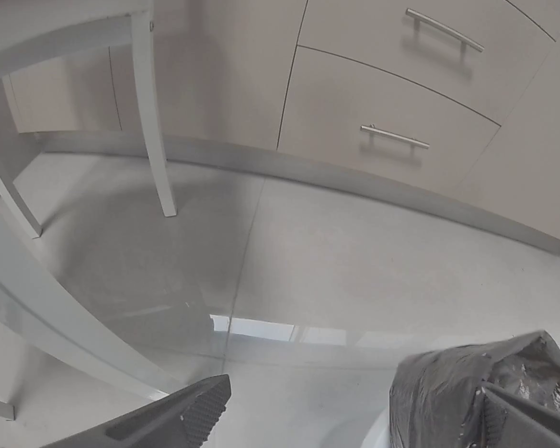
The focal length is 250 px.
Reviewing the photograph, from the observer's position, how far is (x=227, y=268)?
0.47 m

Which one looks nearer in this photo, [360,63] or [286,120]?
[360,63]

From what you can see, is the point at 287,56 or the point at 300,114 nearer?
the point at 287,56

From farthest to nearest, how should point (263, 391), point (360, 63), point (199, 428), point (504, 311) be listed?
1. point (504, 311)
2. point (360, 63)
3. point (263, 391)
4. point (199, 428)

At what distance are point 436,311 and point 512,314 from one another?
0.912 ft

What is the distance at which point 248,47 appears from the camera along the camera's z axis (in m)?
0.41

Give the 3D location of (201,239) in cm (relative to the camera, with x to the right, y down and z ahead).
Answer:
(-15.9, 2.8, 50.7)

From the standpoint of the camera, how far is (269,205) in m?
0.60

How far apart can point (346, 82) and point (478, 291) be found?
58.0 cm

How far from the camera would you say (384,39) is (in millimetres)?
354

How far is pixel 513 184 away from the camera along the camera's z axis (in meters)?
0.47

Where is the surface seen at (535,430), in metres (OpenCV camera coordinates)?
(0.064, 0.054, 0.027)

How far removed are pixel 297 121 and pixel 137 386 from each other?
493mm

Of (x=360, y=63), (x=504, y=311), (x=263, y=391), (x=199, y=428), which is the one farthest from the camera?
(x=504, y=311)

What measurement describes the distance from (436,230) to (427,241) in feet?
0.25

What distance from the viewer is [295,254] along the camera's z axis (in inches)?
19.88

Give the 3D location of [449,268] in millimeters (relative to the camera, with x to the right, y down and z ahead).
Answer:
(426, 104, 526)

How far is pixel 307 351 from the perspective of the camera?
0.37 metres

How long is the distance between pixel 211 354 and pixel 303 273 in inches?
8.81

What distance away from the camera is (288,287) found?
449 mm

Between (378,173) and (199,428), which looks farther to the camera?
(378,173)

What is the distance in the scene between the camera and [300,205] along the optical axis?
612 millimetres

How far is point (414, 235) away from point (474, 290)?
0.22m
